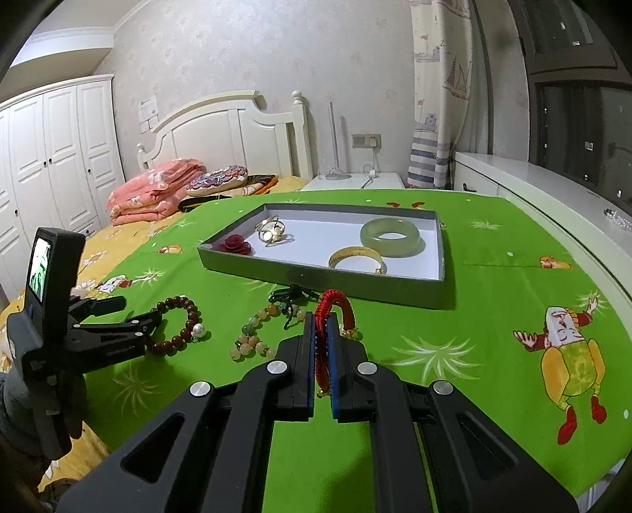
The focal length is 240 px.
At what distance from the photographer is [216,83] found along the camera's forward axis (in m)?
1.26

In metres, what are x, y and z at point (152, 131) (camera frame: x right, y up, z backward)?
(-1.377, 1.078, -1.468)

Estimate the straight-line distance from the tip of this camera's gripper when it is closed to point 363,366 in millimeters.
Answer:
58

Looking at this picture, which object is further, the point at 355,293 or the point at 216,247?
the point at 216,247

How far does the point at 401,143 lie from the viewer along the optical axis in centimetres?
128.2

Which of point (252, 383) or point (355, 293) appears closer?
point (252, 383)

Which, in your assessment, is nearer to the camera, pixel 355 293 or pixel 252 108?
pixel 355 293

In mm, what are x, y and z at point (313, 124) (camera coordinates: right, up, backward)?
(-29, 834, -1330)

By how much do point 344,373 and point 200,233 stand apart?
0.44 metres

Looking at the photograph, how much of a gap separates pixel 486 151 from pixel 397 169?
2.120ft

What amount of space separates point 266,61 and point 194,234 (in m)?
1.41

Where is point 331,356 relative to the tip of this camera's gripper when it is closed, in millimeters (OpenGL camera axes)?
(4, 3, 49)

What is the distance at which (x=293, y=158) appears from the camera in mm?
1456

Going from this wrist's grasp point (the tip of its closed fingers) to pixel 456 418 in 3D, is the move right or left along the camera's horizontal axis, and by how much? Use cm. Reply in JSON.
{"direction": "right", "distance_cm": 3.6}

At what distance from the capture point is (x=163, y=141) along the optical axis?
59.83 inches

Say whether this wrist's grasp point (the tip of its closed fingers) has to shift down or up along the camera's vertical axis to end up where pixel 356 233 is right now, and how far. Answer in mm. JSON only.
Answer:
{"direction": "up", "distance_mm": 76}

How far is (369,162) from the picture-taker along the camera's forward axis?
1.39 meters

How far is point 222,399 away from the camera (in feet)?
0.20

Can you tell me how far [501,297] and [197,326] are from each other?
11.86 inches

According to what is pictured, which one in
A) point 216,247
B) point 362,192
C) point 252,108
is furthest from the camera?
point 252,108

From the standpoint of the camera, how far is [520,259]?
0.793 feet

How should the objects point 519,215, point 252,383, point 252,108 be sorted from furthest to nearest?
point 252,108 → point 519,215 → point 252,383

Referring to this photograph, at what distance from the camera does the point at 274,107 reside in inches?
51.63

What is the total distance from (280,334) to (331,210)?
23.6cm

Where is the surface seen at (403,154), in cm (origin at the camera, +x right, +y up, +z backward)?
(51.9, 64.1, -131.6)

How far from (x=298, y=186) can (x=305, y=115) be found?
473 millimetres

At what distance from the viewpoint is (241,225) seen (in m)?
0.37
